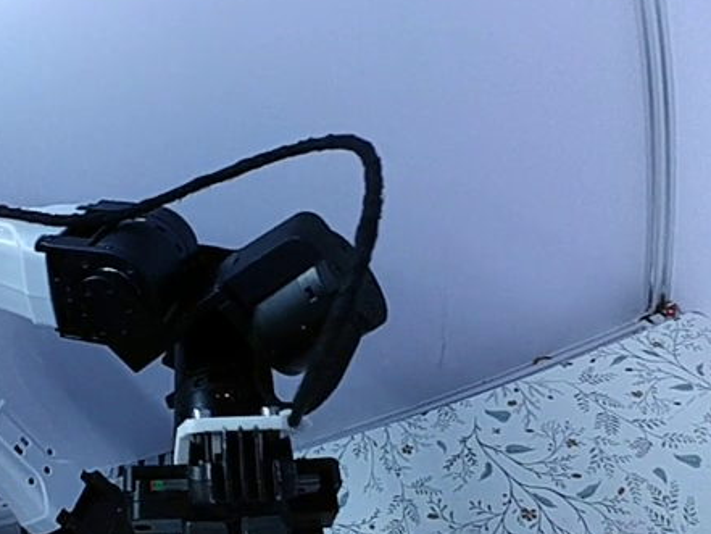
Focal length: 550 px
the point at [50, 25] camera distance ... 17.6 inches
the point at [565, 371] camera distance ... 25.4 inches
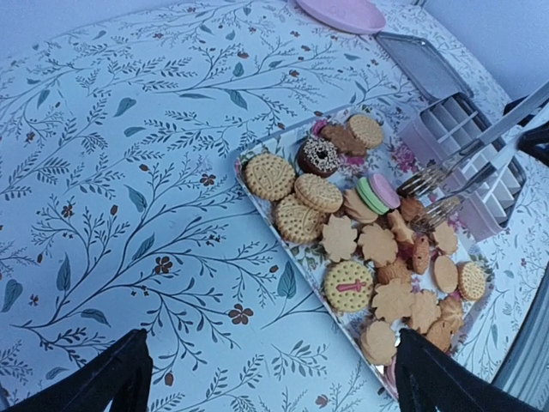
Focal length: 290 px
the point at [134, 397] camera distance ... 3.0 inches
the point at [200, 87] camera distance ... 12.6 inches
